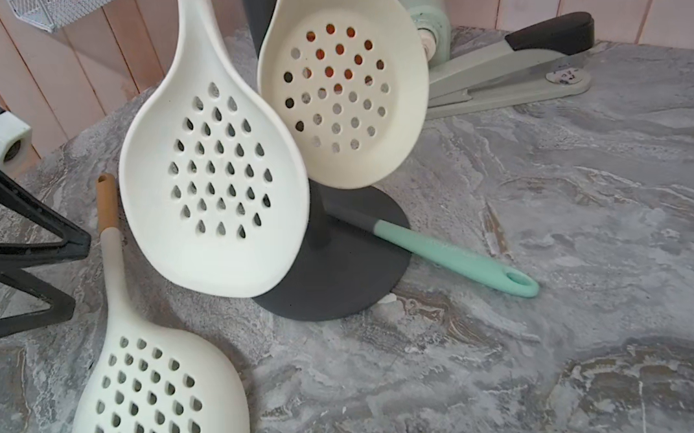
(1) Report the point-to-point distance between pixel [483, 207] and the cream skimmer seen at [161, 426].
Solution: 27.4 centimetres
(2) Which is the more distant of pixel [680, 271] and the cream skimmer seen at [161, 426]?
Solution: pixel [680, 271]
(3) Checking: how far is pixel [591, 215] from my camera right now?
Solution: 34.8 centimetres
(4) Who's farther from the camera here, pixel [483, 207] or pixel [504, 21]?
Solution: pixel [504, 21]
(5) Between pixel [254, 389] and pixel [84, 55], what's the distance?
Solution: 56.4 centimetres
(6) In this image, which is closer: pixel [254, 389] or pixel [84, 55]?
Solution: pixel [254, 389]
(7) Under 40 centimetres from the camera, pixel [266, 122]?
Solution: yes
